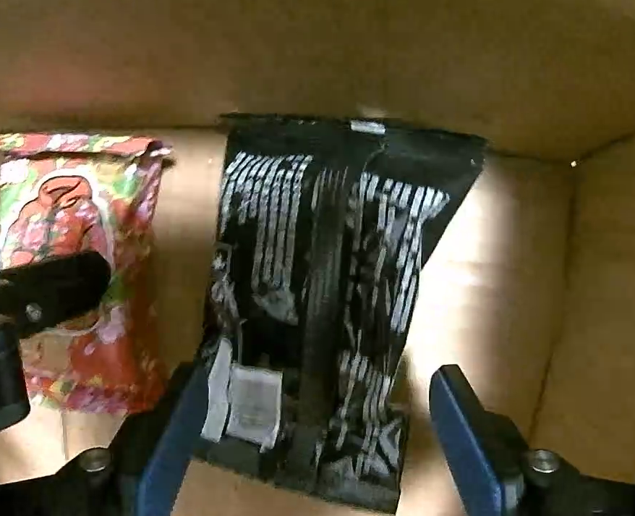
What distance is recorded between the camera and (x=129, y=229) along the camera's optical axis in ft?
0.516

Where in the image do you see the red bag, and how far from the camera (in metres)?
[125,320], 0.156 metres

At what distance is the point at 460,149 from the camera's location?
5.26 inches

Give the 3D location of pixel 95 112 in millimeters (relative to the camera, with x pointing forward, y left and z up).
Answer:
(141, 80, 53)

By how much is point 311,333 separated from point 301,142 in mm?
63

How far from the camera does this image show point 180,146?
0.160 meters

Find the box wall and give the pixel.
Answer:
[321, 34]

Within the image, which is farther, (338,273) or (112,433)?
(112,433)

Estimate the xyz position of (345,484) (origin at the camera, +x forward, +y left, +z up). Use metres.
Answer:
(0.151, -0.010, -0.084)

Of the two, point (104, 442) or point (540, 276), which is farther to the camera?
point (104, 442)

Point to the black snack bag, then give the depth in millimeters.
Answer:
(328, 302), 145 millimeters

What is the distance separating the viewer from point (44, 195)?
156 millimetres

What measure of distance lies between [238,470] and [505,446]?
0.367 feet

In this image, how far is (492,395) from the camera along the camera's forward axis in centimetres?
15.1

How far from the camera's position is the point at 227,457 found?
15.6cm

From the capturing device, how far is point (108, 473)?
0.070 m

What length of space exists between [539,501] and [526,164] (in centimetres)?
11.7

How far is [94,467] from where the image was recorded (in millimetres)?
70

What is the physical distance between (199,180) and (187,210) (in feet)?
0.039
